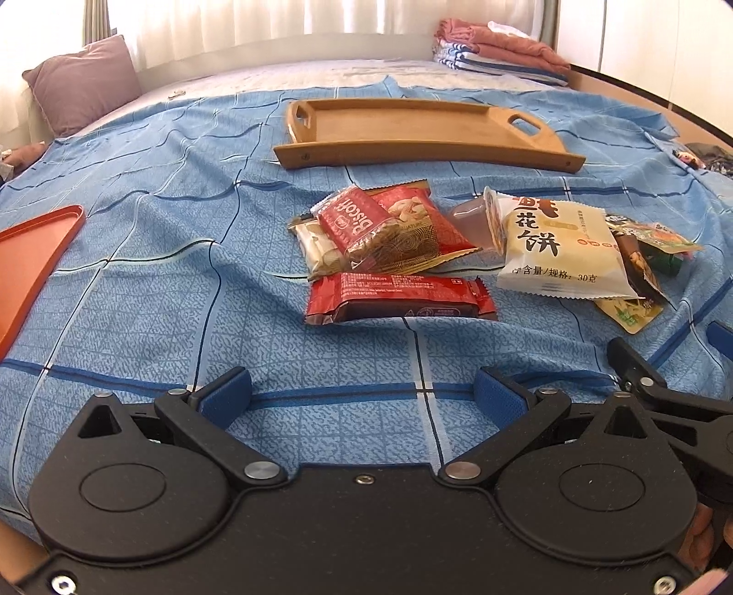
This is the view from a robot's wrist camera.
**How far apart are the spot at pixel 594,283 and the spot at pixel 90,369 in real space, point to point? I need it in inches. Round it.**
11

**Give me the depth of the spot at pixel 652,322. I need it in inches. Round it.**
7

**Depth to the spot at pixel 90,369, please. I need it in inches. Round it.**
5

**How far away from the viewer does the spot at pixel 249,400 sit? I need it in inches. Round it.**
5

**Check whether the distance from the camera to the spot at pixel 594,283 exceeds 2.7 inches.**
Yes

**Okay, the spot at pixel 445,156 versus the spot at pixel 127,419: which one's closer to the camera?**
spot at pixel 127,419

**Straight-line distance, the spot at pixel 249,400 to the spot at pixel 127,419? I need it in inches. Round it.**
3

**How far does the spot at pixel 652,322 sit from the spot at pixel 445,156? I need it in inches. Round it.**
10

